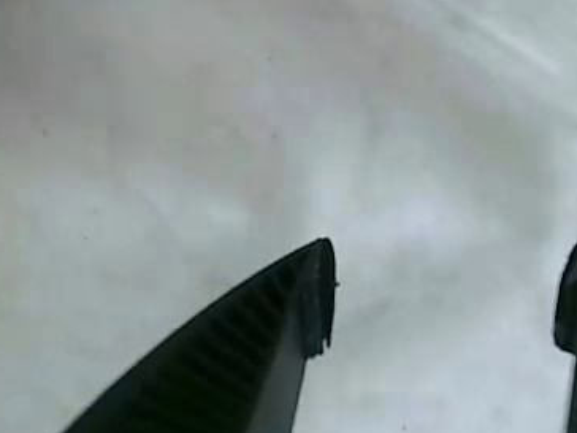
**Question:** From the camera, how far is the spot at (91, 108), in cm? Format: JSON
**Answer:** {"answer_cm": 13.1}

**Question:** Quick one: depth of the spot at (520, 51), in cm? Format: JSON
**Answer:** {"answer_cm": 11.3}

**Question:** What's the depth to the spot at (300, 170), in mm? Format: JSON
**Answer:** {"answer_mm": 131}

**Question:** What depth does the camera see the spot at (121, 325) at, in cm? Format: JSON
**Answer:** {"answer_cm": 15.6}

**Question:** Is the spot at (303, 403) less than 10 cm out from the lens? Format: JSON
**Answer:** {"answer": false}

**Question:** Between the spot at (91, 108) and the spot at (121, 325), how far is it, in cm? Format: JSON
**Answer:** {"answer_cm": 4.9}

